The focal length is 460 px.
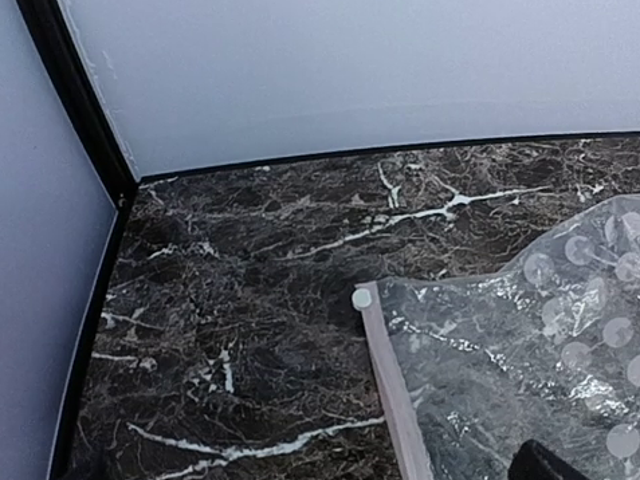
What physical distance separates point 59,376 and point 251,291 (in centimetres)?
21.0

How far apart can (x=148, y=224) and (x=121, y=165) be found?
0.363 ft

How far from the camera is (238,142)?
20.87 inches

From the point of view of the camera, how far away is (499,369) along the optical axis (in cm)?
32.6

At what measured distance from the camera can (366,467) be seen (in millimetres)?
290

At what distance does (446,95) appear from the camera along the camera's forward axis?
0.493 meters

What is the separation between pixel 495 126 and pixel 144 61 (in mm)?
414

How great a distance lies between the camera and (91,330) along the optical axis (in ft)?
1.300

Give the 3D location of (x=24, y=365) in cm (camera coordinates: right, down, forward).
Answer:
(-25.6, 11.0, 33.4)

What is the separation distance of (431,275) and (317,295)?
10.0 cm

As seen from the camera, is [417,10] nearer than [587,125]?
Yes

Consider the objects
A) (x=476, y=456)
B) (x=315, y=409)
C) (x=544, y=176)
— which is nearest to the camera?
(x=476, y=456)

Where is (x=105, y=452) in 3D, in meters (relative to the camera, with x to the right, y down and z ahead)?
(-0.168, 0.168, 0.309)

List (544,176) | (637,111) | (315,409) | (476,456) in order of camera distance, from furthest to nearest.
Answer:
(637,111) > (544,176) > (315,409) > (476,456)

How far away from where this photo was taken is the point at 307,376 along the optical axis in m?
0.342

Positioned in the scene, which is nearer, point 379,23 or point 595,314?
point 595,314

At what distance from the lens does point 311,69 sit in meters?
0.467

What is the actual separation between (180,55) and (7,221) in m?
0.244

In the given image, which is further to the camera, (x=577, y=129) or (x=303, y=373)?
(x=577, y=129)

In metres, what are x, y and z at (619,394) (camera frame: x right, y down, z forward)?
(0.233, 0.121, 0.293)

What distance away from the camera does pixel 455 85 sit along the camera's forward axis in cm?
48.3

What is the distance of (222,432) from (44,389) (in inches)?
7.21

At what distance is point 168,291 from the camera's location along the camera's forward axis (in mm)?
411
